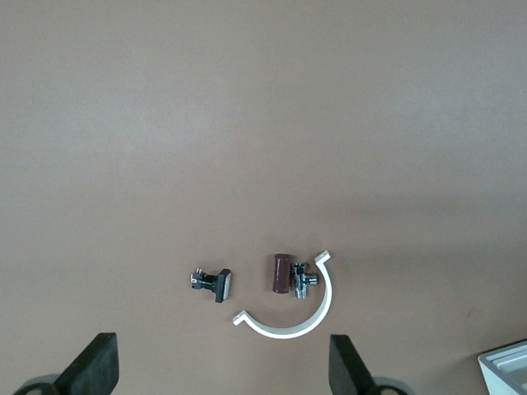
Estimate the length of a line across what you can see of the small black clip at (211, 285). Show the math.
Physical size ≈ 6.5 cm
Endpoints: (191, 285), (229, 286)
Size in the image = sqrt((229 - 191)^2 + (286 - 285)^2) = 38 px
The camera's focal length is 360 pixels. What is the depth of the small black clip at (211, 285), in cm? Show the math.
Depth = focal length * physical size / size in the image = 360 * 6.5 / 38 = 61.6 cm
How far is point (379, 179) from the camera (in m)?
0.578
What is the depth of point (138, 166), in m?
0.594
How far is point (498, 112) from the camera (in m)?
0.552
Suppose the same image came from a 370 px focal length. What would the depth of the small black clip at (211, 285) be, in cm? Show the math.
Depth = focal length * physical size / size in the image = 370 * 6.5 / 38 = 63.3 cm
